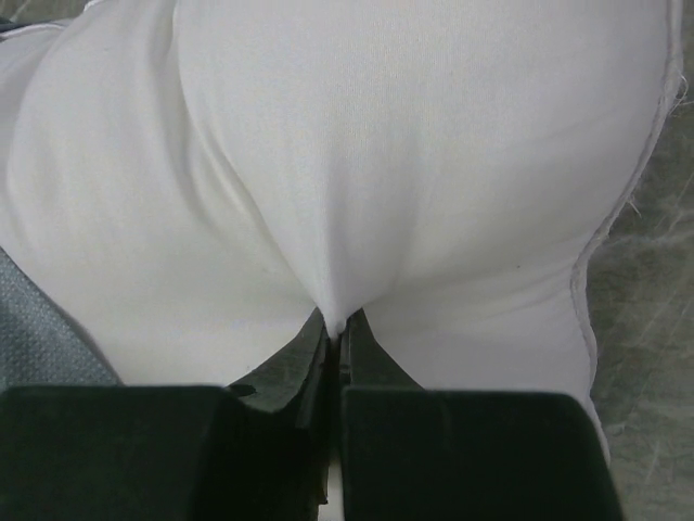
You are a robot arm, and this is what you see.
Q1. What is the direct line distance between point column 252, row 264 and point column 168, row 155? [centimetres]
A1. Approx. 5cm

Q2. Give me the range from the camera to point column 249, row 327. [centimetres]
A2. Approx. 16cm

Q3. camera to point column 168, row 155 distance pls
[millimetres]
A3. Approx. 148mm

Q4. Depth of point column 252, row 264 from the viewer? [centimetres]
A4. Approx. 15cm

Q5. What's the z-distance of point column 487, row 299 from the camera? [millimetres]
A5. Approx. 163mm

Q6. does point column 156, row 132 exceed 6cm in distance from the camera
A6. Yes

